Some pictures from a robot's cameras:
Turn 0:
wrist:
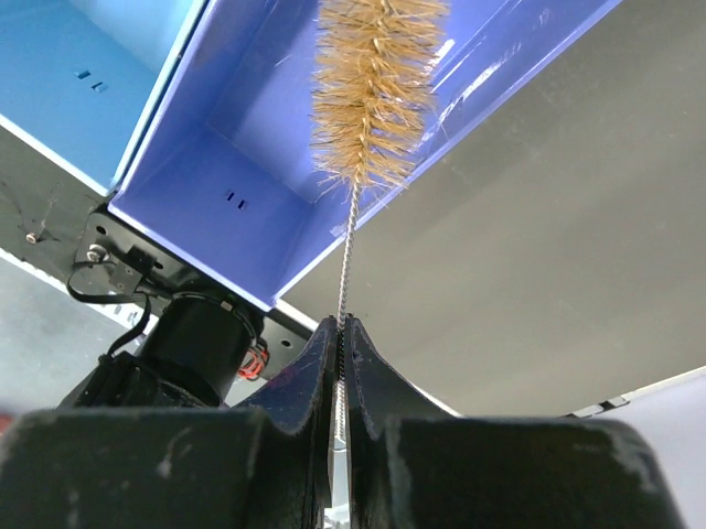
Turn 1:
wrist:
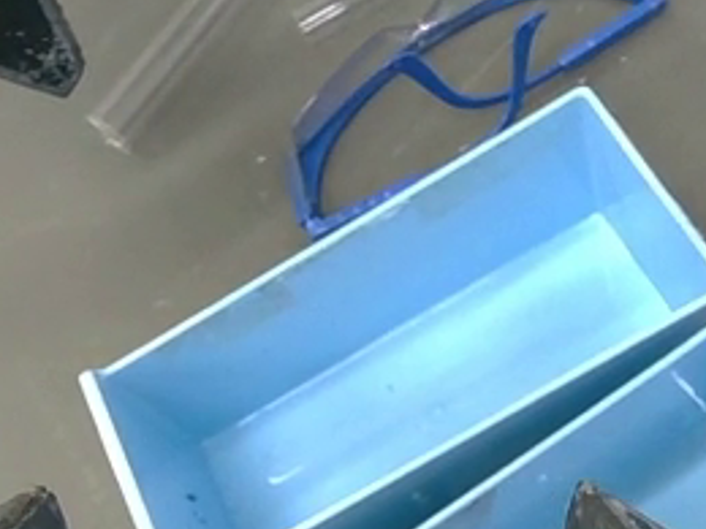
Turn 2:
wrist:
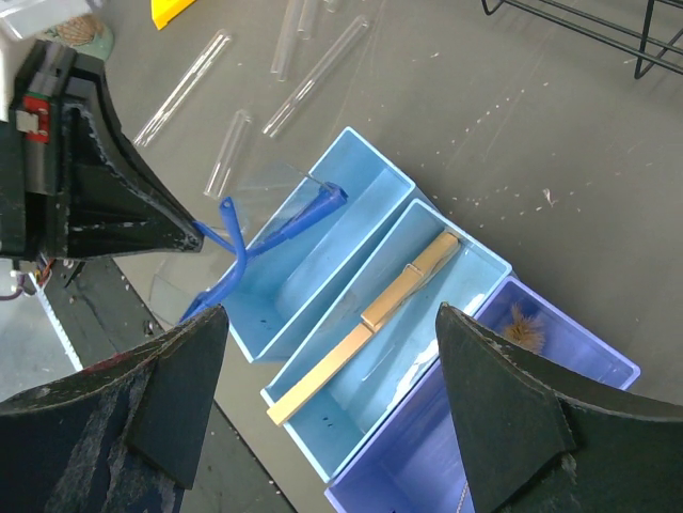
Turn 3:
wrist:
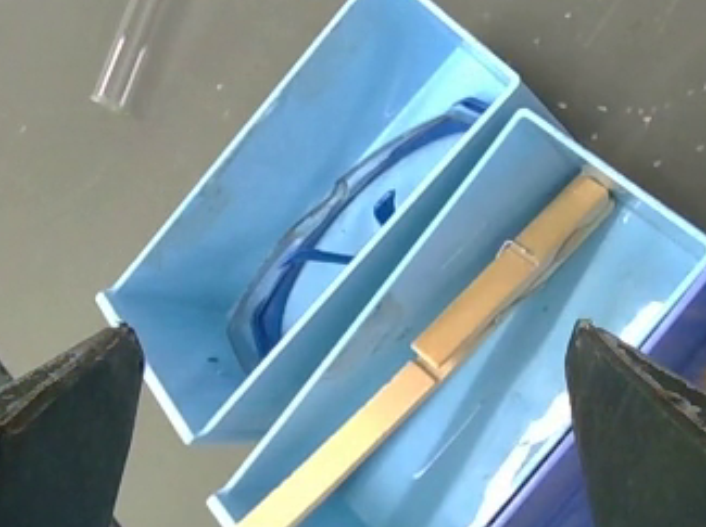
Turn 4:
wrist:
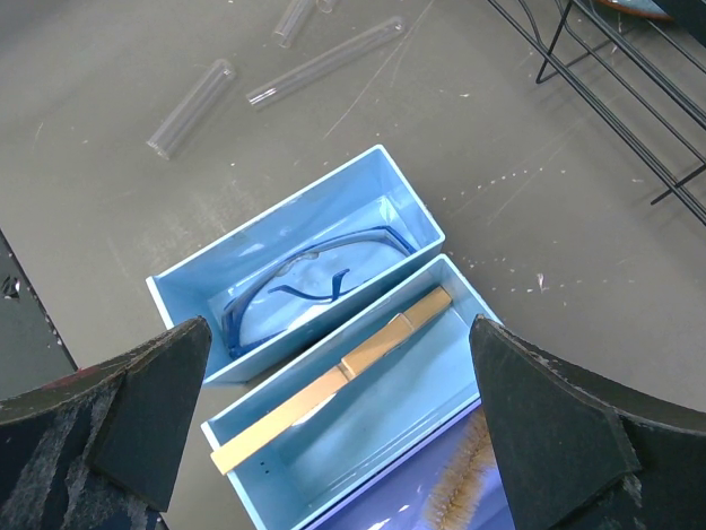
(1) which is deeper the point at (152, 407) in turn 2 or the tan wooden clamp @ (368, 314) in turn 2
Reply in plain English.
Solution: The tan wooden clamp @ (368, 314) in turn 2, by depth.
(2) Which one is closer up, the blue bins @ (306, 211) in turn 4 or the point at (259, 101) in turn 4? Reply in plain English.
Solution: The blue bins @ (306, 211) in turn 4 is nearer.
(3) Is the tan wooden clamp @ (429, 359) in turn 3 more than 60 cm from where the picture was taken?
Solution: No
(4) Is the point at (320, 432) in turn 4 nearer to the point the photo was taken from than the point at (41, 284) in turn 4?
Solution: Yes
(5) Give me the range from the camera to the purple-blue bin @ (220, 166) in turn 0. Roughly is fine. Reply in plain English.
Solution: 21 cm.
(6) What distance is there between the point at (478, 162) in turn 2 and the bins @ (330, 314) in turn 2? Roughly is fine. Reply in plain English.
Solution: About 16 cm, straight-line.
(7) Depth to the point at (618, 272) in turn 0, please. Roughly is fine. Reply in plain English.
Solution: Its depth is about 23 cm.
